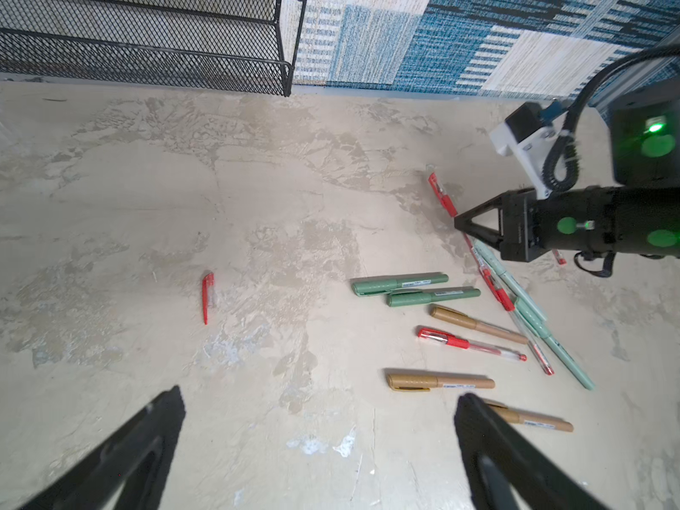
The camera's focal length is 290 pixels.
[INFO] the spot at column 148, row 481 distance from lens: 3.0 inches
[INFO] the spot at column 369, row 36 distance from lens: 17.8 inches
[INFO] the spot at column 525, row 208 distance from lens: 11.5 inches
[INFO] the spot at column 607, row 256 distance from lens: 11.5 inches
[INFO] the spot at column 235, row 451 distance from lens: 10.4 inches
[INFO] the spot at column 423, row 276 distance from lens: 15.1 inches
